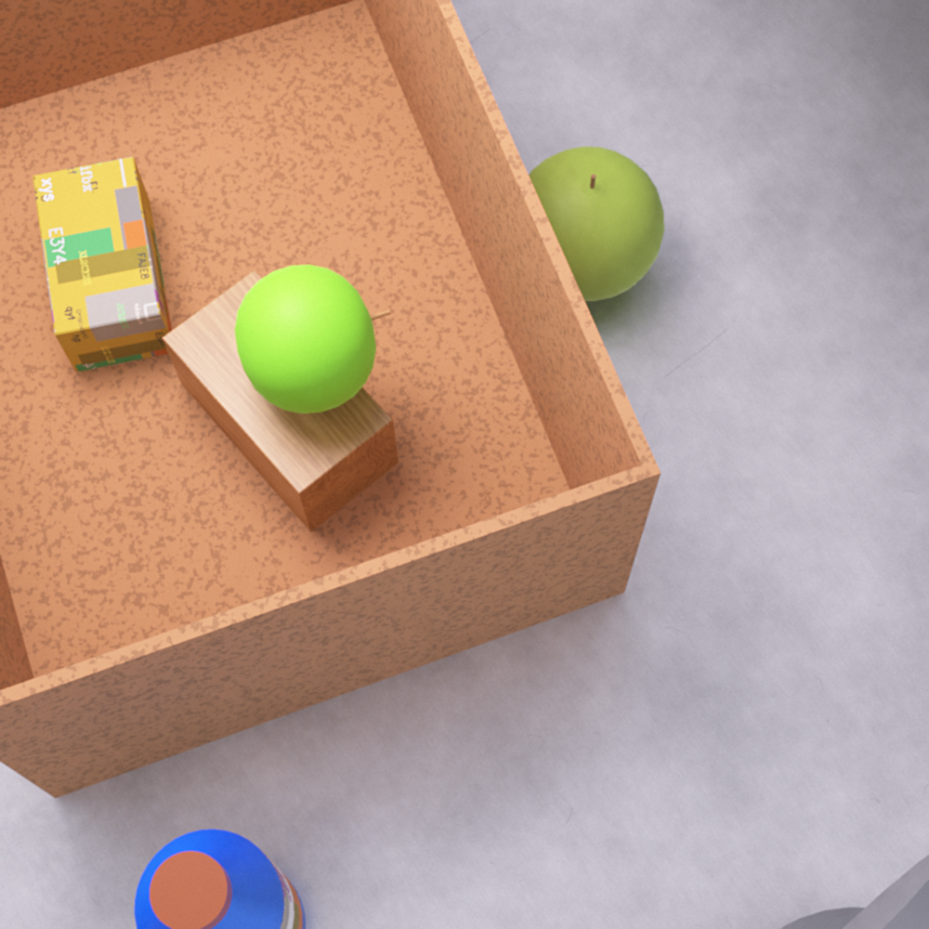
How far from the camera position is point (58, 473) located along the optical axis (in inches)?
32.49

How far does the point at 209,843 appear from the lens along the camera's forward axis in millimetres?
642

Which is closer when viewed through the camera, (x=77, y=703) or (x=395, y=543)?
(x=77, y=703)

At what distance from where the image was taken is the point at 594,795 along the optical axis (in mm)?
765

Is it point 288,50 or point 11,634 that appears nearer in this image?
point 11,634

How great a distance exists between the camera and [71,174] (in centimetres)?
83.7

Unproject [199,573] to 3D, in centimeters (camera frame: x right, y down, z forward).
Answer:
(-13.6, 5.6, 80.5)

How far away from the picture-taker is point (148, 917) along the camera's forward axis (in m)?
0.632

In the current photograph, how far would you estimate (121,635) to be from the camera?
793 millimetres

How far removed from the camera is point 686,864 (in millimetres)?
753

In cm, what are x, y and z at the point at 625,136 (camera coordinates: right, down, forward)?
(9.3, -18.9, 90.2)

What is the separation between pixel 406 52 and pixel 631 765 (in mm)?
398

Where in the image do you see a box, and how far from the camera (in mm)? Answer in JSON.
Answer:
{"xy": [102, 264], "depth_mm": 817}

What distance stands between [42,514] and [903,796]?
1.499 feet

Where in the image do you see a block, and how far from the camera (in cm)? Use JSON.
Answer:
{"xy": [273, 436], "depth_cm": 76.9}

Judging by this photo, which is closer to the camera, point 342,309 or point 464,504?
point 342,309

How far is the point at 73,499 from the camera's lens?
82.0cm

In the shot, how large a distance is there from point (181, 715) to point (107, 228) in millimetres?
269

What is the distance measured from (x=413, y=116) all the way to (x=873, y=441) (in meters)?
0.317
